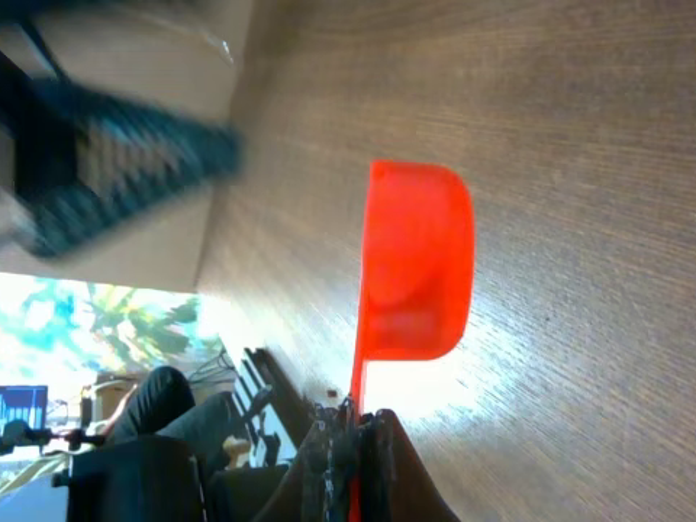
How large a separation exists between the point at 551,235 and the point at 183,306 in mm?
2396

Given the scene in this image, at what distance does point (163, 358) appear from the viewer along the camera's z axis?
243.8cm

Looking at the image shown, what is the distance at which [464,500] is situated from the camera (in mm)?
246

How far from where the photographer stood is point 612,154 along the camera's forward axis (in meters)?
0.197

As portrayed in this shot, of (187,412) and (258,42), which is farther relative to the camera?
(187,412)

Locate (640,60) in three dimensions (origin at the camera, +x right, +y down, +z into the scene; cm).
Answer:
(12.3, -8.4, 19.1)

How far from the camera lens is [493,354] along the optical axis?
241 mm

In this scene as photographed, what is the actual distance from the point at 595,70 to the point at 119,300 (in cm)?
242.1

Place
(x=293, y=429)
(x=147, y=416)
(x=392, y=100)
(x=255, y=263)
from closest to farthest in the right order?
(x=392, y=100)
(x=293, y=429)
(x=255, y=263)
(x=147, y=416)

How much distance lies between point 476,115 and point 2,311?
8.031 feet

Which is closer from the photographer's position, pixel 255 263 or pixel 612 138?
pixel 612 138

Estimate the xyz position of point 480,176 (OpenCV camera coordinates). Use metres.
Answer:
(0.075, -0.048, 0.264)

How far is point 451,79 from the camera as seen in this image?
0.973 feet

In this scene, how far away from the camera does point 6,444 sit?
1.480 m

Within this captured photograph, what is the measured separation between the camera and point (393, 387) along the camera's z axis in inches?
12.20

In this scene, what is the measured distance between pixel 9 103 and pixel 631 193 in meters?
0.232

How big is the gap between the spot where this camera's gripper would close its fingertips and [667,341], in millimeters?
138

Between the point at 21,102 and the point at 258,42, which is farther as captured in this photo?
the point at 258,42

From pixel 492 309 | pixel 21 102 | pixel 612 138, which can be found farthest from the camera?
pixel 492 309

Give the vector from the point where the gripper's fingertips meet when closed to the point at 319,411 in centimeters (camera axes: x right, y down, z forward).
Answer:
(-2.5, 8.4, 27.8)

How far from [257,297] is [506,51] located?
1.266 ft

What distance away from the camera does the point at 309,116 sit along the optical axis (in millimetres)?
487

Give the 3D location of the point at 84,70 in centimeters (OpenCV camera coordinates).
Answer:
(-37.0, -26.8, 67.2)

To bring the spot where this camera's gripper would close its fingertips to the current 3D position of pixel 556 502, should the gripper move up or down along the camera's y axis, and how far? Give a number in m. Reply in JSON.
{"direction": "down", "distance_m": 0.071}

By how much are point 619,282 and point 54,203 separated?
214 mm

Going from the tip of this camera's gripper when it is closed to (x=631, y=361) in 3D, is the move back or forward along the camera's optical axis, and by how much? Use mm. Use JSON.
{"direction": "forward", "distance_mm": 86}

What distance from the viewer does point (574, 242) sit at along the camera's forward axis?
0.208 metres
